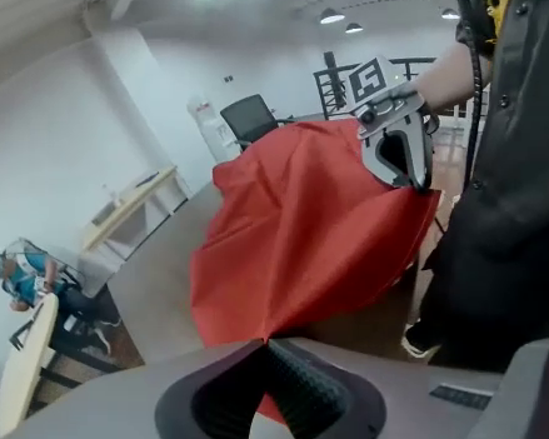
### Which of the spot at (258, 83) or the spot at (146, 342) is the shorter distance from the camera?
spot at (146, 342)

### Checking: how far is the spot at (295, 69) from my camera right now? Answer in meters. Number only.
4.50

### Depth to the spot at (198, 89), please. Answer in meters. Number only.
2.60

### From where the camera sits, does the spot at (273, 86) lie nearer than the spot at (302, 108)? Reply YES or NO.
YES.

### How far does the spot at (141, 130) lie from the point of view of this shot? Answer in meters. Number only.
2.02

